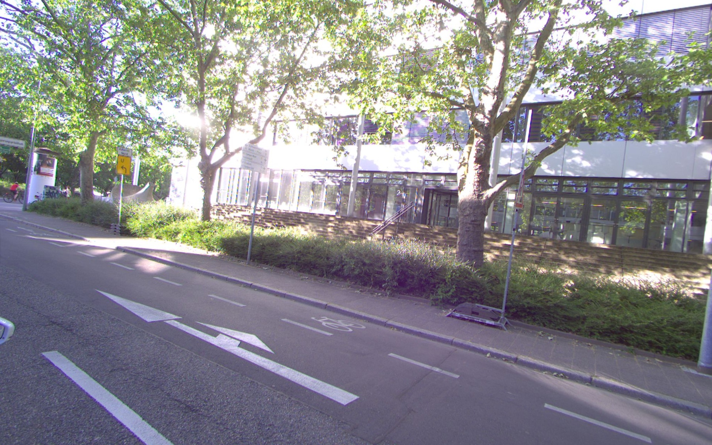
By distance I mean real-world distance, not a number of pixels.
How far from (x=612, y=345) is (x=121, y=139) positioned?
24.9m

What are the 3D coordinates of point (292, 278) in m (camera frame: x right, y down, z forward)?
(-1.80, 1.21, 10.02)

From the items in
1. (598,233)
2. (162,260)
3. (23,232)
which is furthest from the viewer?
(598,233)

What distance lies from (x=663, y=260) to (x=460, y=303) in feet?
30.6

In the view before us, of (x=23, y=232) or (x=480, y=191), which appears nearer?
(x=480, y=191)

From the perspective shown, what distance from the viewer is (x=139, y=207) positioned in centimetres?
1794

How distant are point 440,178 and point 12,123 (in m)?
43.6

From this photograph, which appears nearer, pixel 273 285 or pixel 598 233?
pixel 273 285

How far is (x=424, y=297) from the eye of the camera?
849 centimetres

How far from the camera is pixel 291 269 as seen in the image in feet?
35.2

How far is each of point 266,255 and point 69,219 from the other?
14.0 m

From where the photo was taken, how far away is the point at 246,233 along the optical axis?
12.7 metres

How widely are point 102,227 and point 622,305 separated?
1968 centimetres

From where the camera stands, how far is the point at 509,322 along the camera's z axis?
739cm

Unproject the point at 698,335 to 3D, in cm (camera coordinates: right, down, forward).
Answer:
(588, 170, 632)

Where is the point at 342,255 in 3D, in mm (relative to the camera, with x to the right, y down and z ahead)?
(-414, 591, 9835)

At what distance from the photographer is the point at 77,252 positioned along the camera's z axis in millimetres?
10117

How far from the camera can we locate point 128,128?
20.8 m

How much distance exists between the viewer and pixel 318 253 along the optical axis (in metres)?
10.6

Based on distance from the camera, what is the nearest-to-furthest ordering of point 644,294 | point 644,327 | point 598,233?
point 644,327 → point 644,294 → point 598,233

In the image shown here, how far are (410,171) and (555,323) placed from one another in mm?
16631

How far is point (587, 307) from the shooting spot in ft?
24.1

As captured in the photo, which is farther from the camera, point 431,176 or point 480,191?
point 431,176
